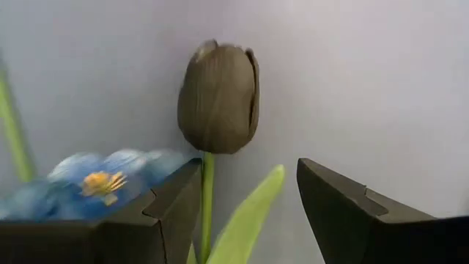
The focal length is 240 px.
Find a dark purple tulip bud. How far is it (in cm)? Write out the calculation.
Pixel: (218, 95)
Endpoints: (208, 151), (234, 45)
Apparent size = √((234 − 208)² + (151 − 45)²) = 109 px
Actual size ≈ 4.5 cm
Distance = focal length × actual size / apparent size = 240 × 4.5 / 109 = 9.9 cm
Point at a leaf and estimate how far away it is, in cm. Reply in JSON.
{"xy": [252, 209], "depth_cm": 12.1}
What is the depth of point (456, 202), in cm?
13.3
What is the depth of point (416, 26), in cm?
13.5
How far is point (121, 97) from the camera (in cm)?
12.2
